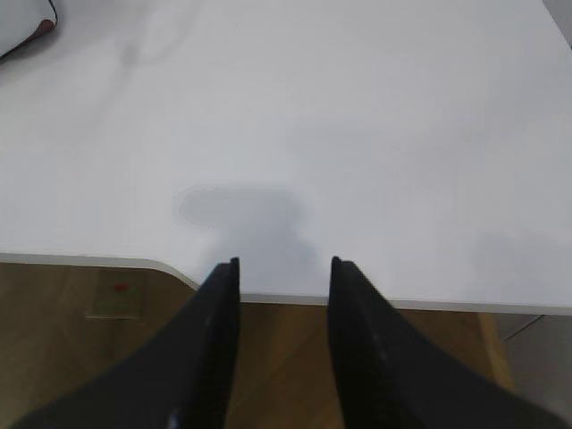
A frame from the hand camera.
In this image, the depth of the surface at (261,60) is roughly 478 millimeters.
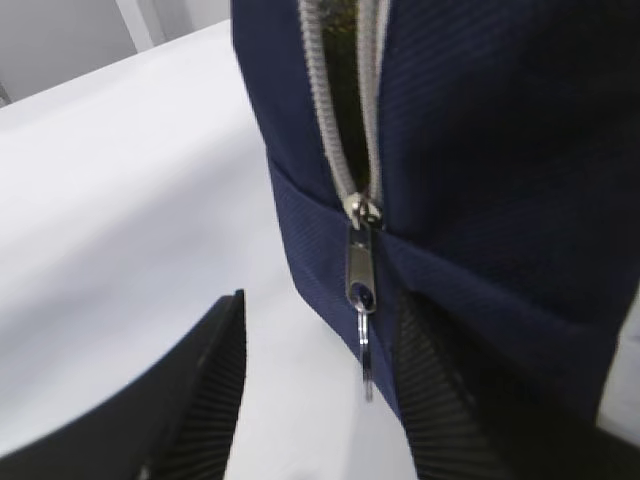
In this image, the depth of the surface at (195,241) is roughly 288 millimeters.
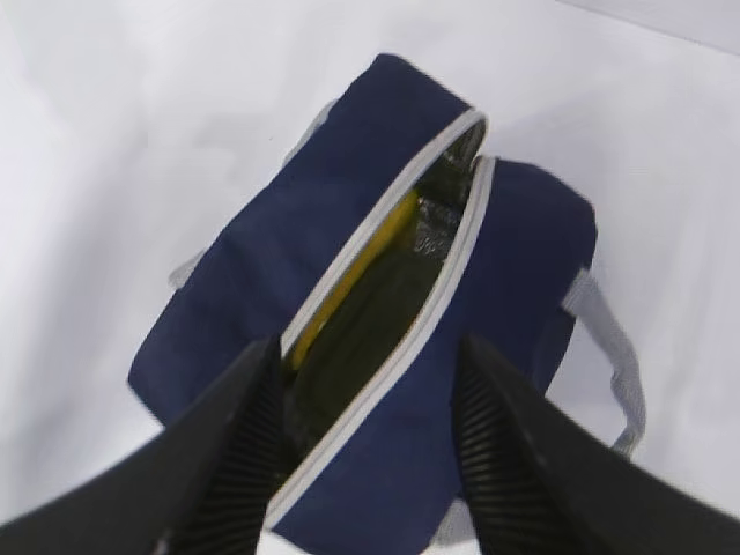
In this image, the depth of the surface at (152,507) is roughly 64 millimeters.
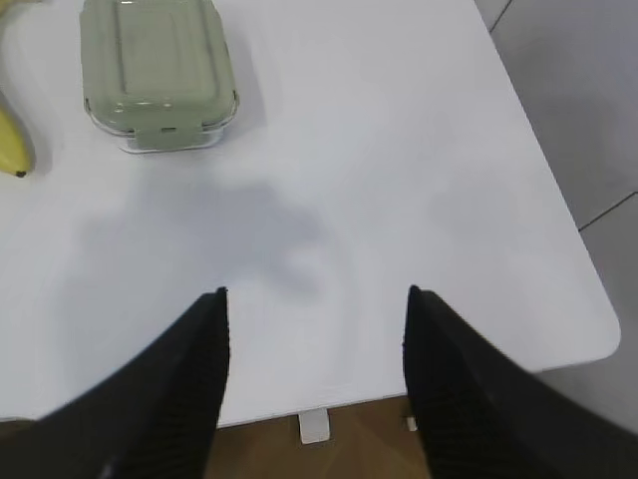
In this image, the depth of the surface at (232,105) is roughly 361 millimeters.
